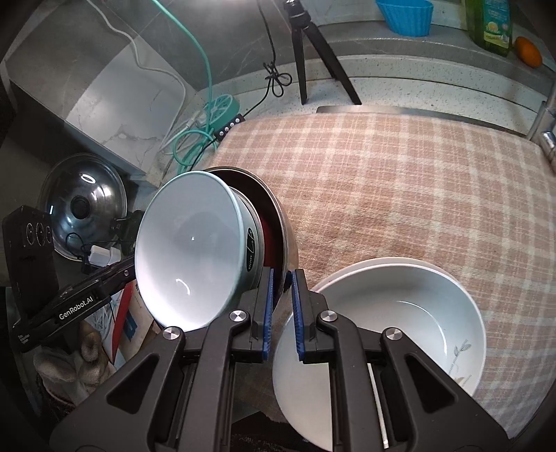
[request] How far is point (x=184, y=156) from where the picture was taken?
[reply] 477 millimetres
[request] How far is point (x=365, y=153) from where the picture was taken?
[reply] 243 millimetres
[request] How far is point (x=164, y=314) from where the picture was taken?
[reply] 128 millimetres
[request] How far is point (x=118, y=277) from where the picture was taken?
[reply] 133 millimetres
